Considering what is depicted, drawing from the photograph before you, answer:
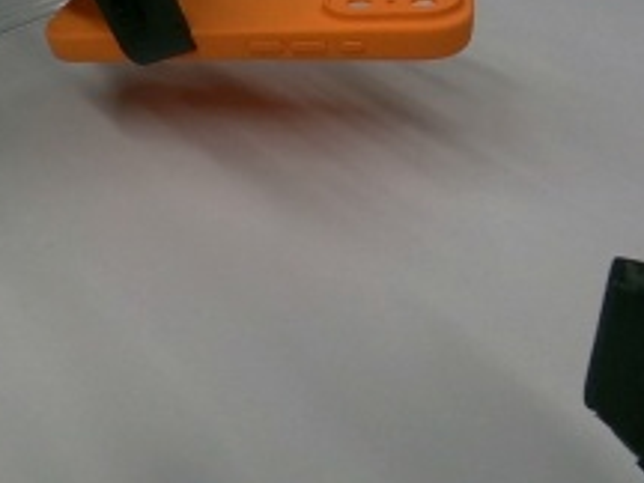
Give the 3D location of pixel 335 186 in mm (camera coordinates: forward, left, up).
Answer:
(247, -4, 21)

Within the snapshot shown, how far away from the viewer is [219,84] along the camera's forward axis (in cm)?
29.3

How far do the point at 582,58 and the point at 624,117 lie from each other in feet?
0.149

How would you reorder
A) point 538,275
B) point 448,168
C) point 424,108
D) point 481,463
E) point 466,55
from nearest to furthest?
point 481,463 < point 538,275 < point 448,168 < point 424,108 < point 466,55

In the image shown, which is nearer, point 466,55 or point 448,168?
point 448,168

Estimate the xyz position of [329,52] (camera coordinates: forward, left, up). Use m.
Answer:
(0.211, -0.002, 0.061)

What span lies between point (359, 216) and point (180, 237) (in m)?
0.064

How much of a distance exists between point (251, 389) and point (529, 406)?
0.245 feet

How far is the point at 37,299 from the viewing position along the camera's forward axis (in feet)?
0.673

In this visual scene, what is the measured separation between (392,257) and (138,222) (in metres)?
0.091

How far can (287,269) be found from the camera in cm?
21.8

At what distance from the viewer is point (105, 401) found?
181 millimetres

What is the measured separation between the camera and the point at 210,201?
24.0 centimetres

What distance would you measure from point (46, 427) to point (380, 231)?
126 mm

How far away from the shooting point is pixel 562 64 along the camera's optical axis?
306mm

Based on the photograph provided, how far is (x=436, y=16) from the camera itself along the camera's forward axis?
8.16 inches

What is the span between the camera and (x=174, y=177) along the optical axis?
0.816 ft

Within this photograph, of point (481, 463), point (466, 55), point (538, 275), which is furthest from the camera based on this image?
point (466, 55)

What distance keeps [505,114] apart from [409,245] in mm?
87

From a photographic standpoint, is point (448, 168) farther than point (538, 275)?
Yes

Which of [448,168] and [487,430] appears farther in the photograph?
[448,168]

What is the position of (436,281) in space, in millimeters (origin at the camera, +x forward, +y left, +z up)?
(217, -35, -13)

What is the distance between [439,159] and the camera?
10.20 inches
